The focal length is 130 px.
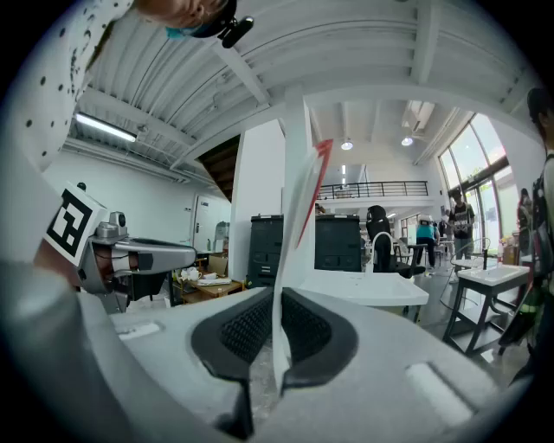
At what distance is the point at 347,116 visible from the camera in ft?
13.35

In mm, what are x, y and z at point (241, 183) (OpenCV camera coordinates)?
(-482, -489, 1630)

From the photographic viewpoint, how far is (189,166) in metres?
2.80

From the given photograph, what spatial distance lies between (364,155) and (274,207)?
19.821 ft

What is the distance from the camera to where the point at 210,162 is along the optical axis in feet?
8.44

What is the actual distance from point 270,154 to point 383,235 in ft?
7.40

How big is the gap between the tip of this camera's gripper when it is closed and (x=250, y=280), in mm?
1520

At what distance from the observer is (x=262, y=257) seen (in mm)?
1421

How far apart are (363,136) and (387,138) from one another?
4.015ft

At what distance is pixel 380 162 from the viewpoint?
507.0 cm

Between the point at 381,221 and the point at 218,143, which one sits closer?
the point at 381,221

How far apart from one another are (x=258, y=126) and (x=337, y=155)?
17.887ft

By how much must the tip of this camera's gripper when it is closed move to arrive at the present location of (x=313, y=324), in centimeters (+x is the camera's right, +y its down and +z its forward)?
(2.9, 1.2, -3.9)

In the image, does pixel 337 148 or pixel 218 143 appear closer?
pixel 218 143

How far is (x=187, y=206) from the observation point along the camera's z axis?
3449 mm

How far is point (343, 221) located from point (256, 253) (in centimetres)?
100.2

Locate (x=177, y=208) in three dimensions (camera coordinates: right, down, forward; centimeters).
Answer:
(-288.8, -38.1, 318.4)

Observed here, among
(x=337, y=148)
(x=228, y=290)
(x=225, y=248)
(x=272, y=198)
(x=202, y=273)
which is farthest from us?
(x=337, y=148)

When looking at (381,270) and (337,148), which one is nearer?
(381,270)

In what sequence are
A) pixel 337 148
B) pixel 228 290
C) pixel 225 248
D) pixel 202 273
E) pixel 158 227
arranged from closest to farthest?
1. pixel 228 290
2. pixel 202 273
3. pixel 225 248
4. pixel 158 227
5. pixel 337 148

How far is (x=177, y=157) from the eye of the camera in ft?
8.21

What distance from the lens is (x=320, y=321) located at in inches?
2.49

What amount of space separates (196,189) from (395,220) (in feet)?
25.49

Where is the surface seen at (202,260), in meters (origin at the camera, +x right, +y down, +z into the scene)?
(-0.834, 0.434, 1.286)

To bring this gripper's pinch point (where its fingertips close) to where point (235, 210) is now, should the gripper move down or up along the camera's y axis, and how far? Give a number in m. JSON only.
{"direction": "up", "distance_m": 0.184}

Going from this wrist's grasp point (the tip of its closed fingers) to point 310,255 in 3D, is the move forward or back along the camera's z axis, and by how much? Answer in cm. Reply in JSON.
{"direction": "forward", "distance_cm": 84.3}

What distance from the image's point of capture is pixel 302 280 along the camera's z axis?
891mm
